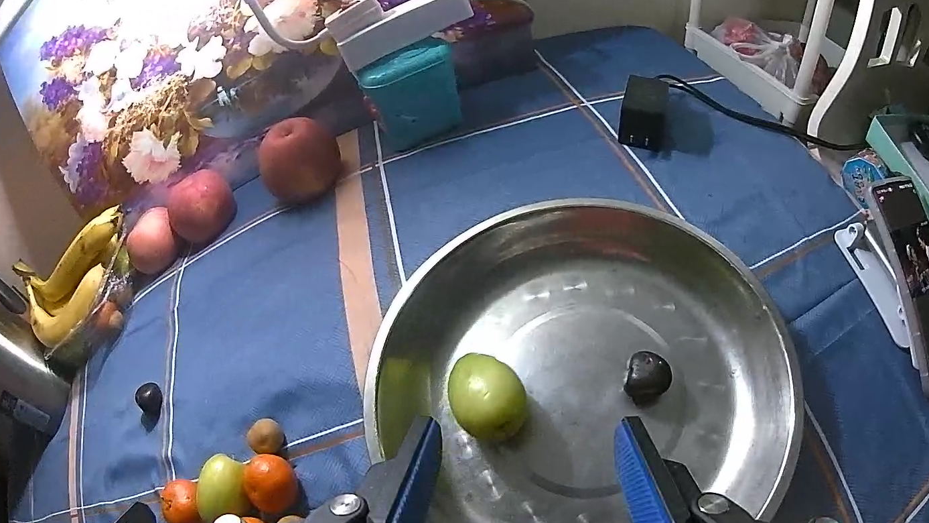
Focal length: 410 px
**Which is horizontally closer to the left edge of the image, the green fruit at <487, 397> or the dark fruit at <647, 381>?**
The green fruit.

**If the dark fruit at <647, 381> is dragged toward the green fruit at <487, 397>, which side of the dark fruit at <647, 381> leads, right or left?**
Left.

